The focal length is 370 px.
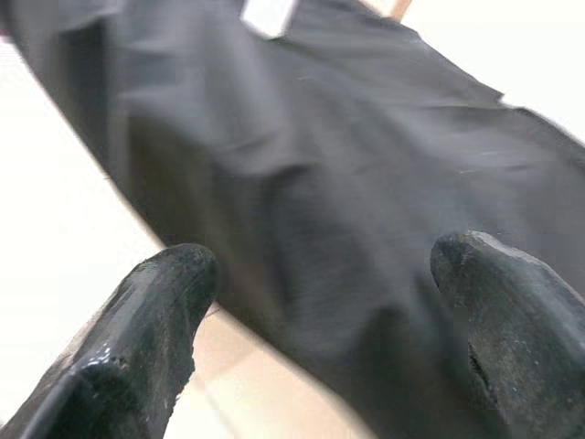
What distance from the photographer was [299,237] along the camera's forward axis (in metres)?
0.118

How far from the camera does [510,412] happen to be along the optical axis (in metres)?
0.068

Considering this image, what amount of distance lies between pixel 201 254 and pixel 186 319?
0.073 feet

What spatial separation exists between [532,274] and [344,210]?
2.41 inches

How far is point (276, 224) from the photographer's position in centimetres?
12.3

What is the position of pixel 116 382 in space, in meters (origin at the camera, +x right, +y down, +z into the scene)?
(-0.028, 0.027, 0.058)

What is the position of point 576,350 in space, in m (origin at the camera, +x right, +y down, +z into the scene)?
(0.041, 0.020, 0.054)

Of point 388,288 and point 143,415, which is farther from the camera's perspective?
point 388,288

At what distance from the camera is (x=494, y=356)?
77mm

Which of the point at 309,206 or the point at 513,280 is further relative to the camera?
the point at 309,206

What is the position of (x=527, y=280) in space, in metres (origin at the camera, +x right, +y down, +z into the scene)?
(0.046, 0.013, 0.071)

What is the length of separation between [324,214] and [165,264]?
0.174 ft

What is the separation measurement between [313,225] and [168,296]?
5.3 centimetres

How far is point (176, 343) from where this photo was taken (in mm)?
72

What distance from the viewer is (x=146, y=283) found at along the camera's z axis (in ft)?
0.226

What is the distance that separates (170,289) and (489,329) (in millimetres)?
68

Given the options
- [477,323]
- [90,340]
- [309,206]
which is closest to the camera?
[90,340]

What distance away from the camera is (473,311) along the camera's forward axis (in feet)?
0.275

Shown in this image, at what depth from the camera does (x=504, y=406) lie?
7.1cm

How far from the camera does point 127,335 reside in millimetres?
62

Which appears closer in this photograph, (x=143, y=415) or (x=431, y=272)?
(x=143, y=415)

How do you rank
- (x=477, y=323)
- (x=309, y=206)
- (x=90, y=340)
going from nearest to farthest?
(x=90, y=340), (x=477, y=323), (x=309, y=206)
